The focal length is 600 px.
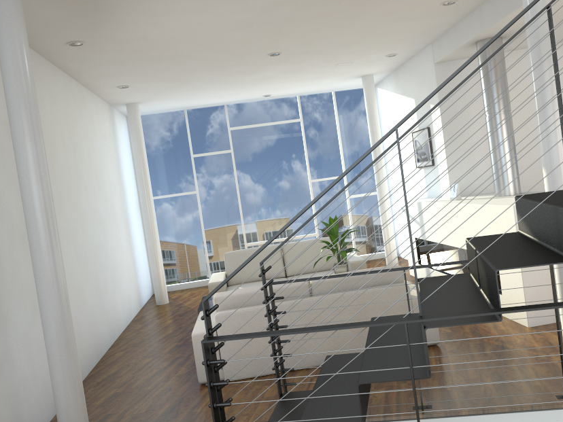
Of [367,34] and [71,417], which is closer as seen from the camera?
[71,417]

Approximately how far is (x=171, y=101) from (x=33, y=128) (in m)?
4.38

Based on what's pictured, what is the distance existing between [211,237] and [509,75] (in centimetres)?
438

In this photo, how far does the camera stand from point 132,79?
5.84 m

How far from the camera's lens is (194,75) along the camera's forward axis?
19.7 feet

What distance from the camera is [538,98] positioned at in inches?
132

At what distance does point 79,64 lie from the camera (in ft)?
16.3

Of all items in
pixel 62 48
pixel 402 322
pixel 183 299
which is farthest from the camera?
pixel 183 299

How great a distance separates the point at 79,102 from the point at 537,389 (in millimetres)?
4487

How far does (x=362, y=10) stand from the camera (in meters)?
4.46

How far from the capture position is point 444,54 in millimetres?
5674

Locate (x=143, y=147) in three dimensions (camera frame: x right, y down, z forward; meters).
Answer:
(-1.62, -0.75, 7.19)

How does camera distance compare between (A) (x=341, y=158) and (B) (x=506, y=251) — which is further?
(A) (x=341, y=158)

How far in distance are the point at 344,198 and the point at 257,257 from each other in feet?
7.53

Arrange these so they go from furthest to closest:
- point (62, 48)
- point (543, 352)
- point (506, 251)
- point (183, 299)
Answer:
point (183, 299) → point (62, 48) → point (543, 352) → point (506, 251)

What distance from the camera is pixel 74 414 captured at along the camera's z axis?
315 cm

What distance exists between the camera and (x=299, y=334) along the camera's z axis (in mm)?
3884

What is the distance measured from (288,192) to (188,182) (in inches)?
54.0

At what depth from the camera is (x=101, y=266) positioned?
5.50 metres

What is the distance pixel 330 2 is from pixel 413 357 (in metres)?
2.79

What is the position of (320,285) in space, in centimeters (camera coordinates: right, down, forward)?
(26, 49, 395)

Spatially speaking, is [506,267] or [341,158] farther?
[341,158]

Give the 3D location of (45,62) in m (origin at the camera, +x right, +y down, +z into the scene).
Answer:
(-1.79, -1.12, 4.65)
